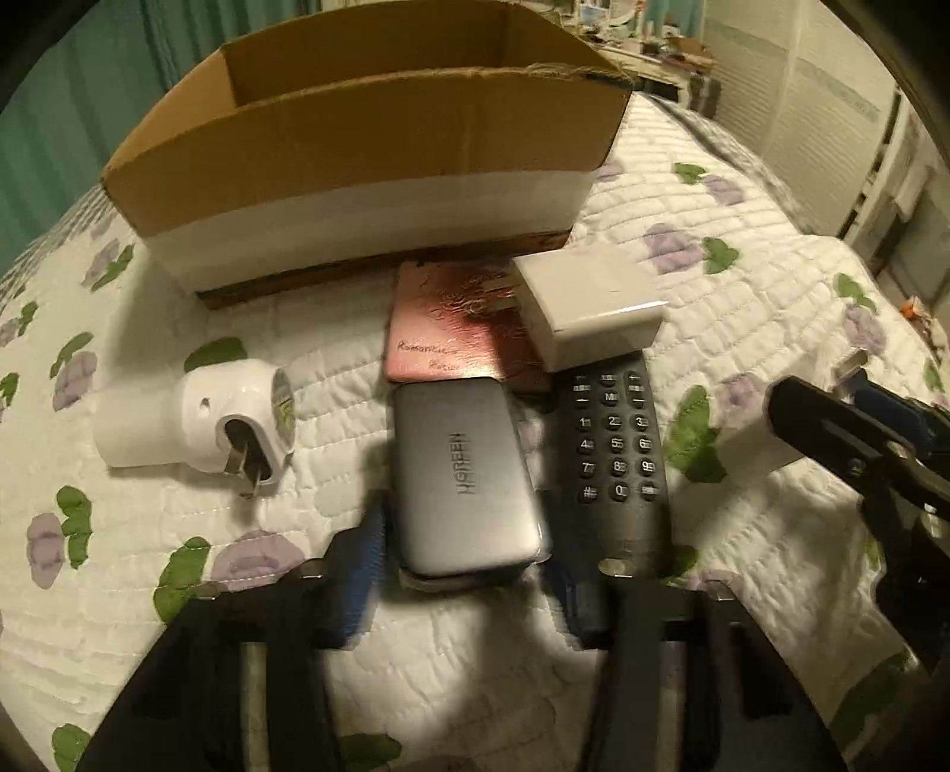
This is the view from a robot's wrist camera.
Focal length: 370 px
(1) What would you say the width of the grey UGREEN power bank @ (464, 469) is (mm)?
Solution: Roughly 41 mm.
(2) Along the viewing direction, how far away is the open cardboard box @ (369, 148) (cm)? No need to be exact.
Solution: Roughly 10 cm.
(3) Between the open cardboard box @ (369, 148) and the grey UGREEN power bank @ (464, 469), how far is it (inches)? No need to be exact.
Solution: Roughly 4 in.
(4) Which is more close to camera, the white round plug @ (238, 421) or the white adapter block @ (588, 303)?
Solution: The white round plug.
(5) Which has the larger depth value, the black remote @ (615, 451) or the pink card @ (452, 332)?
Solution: The pink card.
